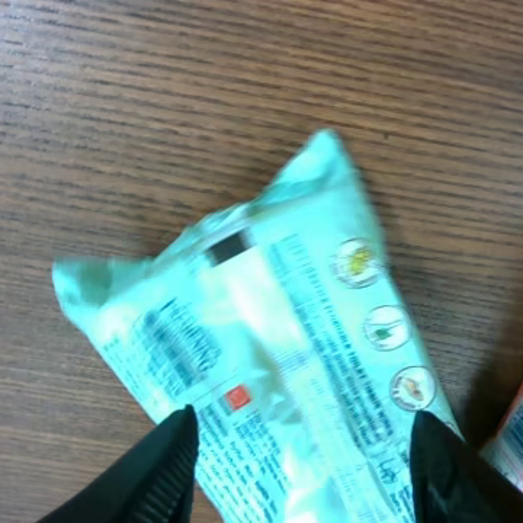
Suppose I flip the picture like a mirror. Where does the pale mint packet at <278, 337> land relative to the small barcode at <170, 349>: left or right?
left
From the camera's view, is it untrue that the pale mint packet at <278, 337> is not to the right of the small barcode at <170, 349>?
yes
